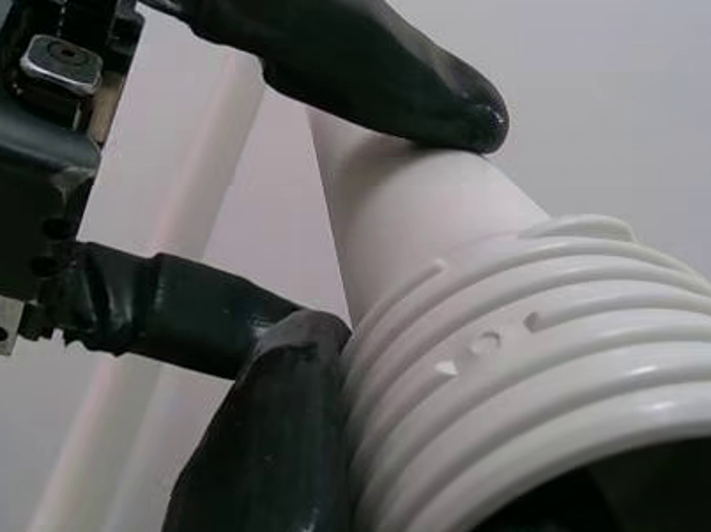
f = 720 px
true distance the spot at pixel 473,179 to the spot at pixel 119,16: 6.5 cm.
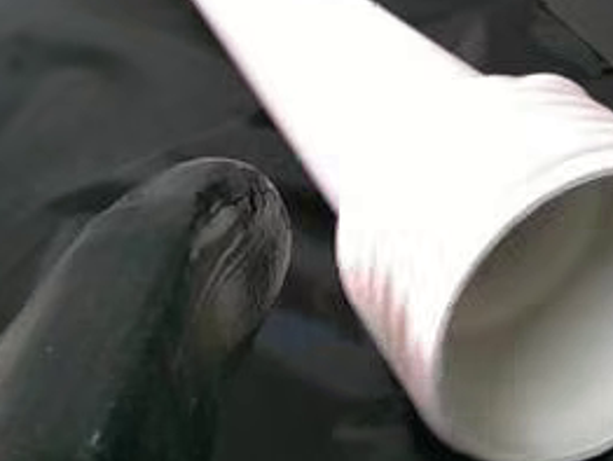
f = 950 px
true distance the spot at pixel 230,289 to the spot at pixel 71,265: 1.5 cm.
